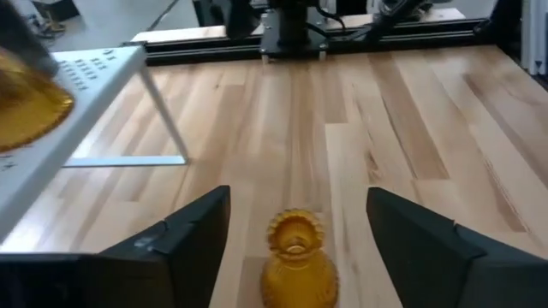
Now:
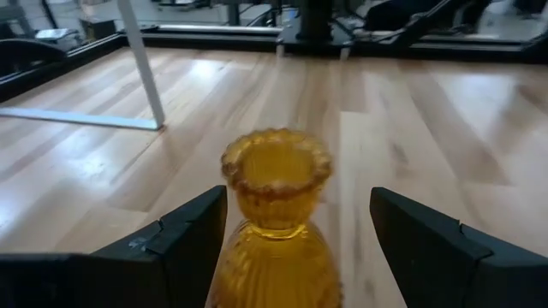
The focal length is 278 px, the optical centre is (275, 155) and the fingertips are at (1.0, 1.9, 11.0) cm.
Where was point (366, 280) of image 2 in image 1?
[352, 264]
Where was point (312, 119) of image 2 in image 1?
[303, 135]
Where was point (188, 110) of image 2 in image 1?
[203, 139]
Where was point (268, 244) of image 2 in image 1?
[292, 273]
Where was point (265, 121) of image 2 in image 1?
[267, 144]
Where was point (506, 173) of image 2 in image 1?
[448, 169]
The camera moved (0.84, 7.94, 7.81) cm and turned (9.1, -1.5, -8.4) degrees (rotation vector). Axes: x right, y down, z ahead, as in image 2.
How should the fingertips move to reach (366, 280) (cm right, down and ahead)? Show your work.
Match in image 1: (352, 264)
Lens distortion: small
Corrected for the turn = (352, 264) rotated by (-9.1, 1.5, 8.4) degrees = (345, 332)
Disparity in y = 332 − 280 = 52 px
Pixels from centre = 332 − 155 = 177 px
Depth = (focal length × move down − pixels from centre × move ahead) / disparity = (278 × 7.94 − 177 × 7.81) / 52 = (2207.32 − 1382.37) / 52 = 824.95 / 52 = 15.9 cm
Right of the camera = (x − centre x) × depth / focal length = (366 − 275) × 15.9 / 278 = 5.2 cm
Down from the camera = (y − centre y) × depth / focal length = (280 − 155) × 15.9 / 278 = 7.1 cm
Offset = (right, down, depth) − fingertips = (5.2, 7.1, 15.9) − (1.0, 1.9, 11.0) = (4.2, 5.2, 4.9) cm
Between the fingers? no
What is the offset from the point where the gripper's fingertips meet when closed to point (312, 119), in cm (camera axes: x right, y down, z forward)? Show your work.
Match in image 1: (303, 135)
Lens distortion: small
Corrected for the turn = (303, 135) rotated by (-9.1, 1.5, 8.4) degrees = (310, 184)
Disparity in y = 184 − 119 = 65 px
Pixels from centre = 184 − 155 = 29 px
Depth = (focal length × move down − pixels from centre × move ahead) / disparity = (278 × 7.94 − 29 × 7.81) / 65 = (2207.32 − 226.49) / 65 = 1980.83 / 65 = 30.5 cm
Right of the camera = (x − centre x) × depth / focal length = (312 − 275) × 30.5 / 278 = 4.1 cm
Down from the camera = (y − centre y) × depth / focal length = (119 − 155) × 30.5 / 278 = -3.9 cm
Offset = (right, down, depth) − fingertips = (4.1, -3.9, 30.5) − (1.0, 1.9, 11.0) = (3.1, -5.8, 19.5) cm
Between the fingers? no
